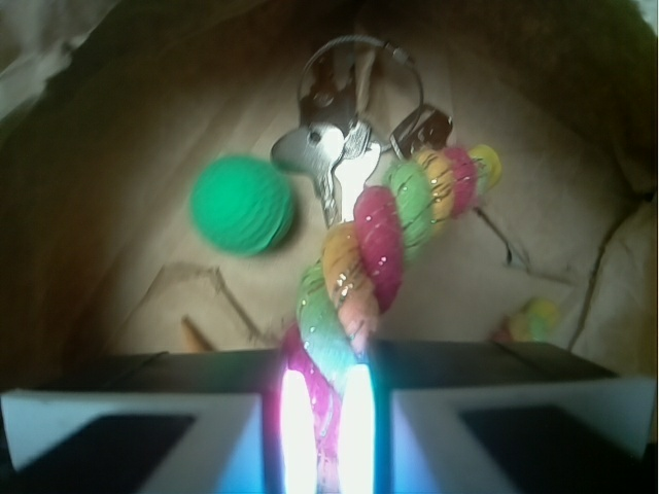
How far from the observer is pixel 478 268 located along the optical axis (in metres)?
0.15

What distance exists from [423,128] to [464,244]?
2.08 inches

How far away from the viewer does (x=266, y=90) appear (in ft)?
0.47

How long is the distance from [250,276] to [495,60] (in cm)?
14.1

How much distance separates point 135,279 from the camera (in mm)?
153

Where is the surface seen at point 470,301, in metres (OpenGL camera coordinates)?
(0.069, -0.022, -0.148)

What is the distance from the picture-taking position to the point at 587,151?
13.8 centimetres

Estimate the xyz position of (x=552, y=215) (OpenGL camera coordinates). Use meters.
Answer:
(0.104, 0.016, -0.142)

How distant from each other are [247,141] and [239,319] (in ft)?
0.26

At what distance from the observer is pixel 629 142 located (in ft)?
0.40

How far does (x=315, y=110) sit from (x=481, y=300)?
109 mm

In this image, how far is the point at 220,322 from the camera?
0.15 m

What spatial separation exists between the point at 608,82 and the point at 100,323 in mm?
238

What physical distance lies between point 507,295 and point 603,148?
7.5cm

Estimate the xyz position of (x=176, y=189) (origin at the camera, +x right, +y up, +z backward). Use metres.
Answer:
(-0.060, 0.027, -0.149)

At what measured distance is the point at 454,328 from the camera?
148 millimetres

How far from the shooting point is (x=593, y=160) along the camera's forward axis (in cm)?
13.8

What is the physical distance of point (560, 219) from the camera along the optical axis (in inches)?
5.57
